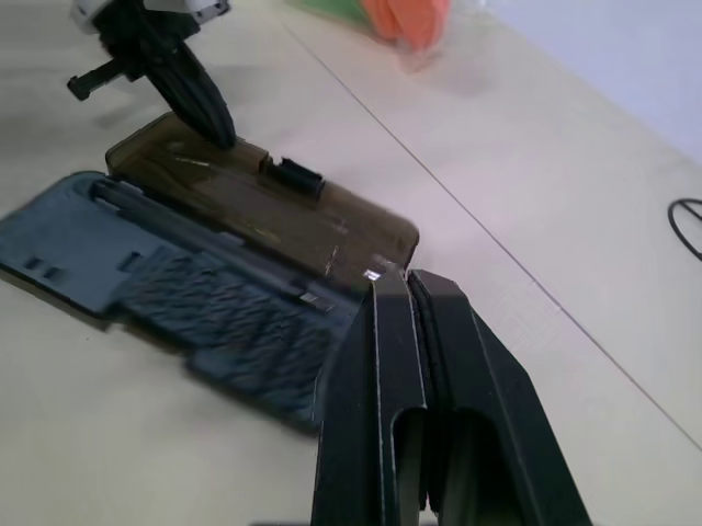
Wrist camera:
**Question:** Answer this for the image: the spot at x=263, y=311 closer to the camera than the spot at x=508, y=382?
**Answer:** Nope

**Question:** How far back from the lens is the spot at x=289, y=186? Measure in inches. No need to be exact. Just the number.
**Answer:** 12

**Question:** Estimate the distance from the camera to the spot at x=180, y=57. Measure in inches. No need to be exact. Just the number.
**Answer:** 11

